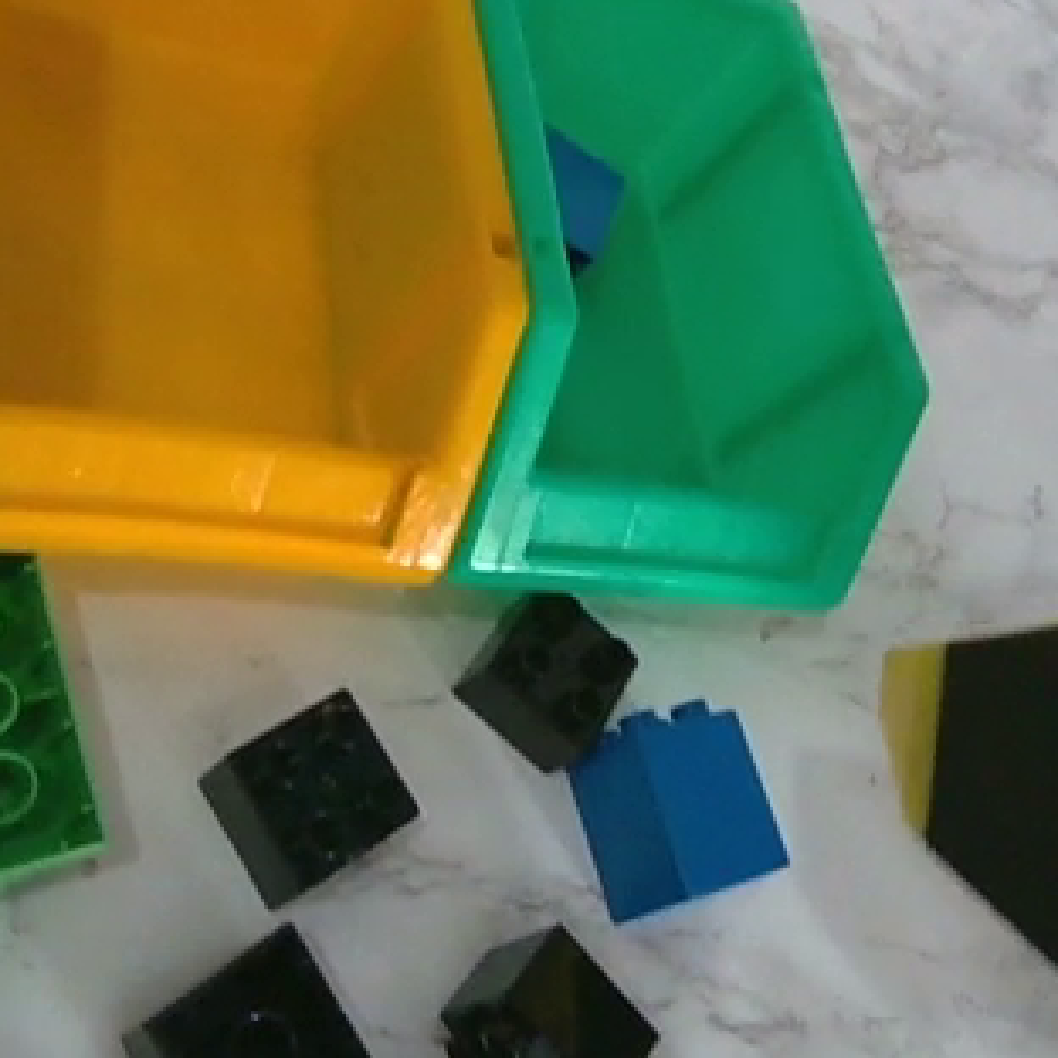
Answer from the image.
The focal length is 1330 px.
Would the orange-yellow bin at pixel x=211, y=293 overhang the gripper more than the blue lego at pixel x=673, y=801 does? yes
If only a small saucer is free to put one down on, which would fit on it less easily, the blue lego at pixel x=673, y=801 or the orange-yellow bin at pixel x=211, y=293? the orange-yellow bin
Which way should a virtual pan shift the view, left or right, so that the orange-yellow bin at pixel x=211, y=293 drifts toward the edge? right
